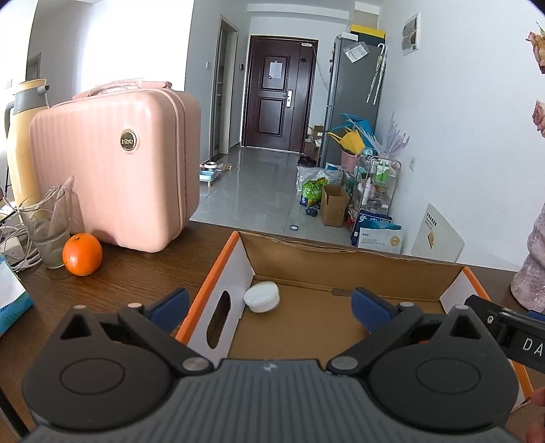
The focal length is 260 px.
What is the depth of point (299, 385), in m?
0.05
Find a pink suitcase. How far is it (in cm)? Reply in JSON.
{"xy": [112, 164], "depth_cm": 28.1}
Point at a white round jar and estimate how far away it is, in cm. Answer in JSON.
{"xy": [261, 296], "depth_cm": 28.2}
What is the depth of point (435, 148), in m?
1.19
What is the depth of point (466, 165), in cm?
88.6
